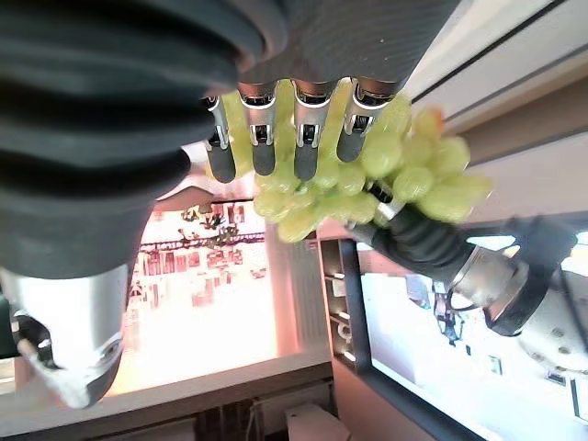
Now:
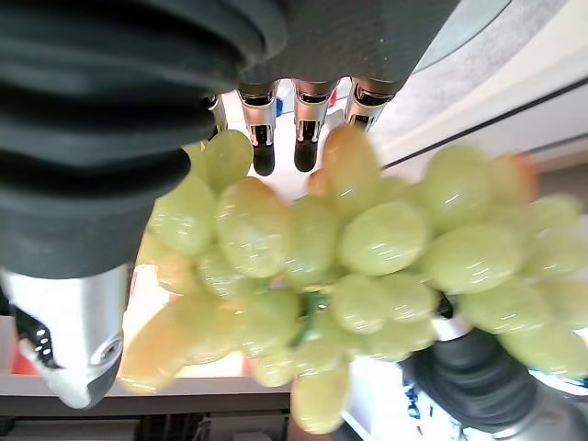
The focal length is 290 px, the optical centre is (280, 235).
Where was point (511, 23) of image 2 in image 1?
out of view
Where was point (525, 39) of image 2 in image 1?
out of view
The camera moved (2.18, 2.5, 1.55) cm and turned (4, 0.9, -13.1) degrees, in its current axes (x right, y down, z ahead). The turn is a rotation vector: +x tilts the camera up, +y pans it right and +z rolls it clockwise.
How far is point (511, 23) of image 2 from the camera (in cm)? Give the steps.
Same point in image 1: out of view, so can't triangulate
Estimated depth ~ 91.5 cm
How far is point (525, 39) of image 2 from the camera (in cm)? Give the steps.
Same point in image 1: out of view, so can't triangulate
Estimated depth ~ 97.6 cm
